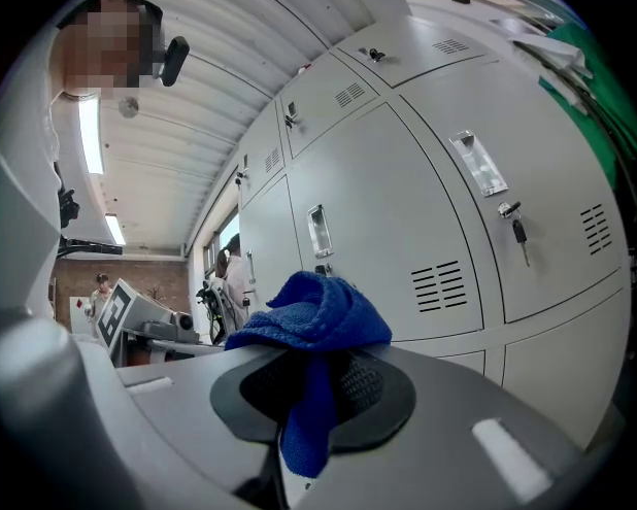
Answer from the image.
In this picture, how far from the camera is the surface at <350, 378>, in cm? ~7.4 cm
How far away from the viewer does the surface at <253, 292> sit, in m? ~0.457 m
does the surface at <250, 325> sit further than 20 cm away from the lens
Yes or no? No
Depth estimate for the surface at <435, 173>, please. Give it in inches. ~7.1 in
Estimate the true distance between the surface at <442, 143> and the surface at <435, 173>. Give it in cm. ~5.4 cm
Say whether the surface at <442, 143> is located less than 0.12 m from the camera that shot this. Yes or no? No
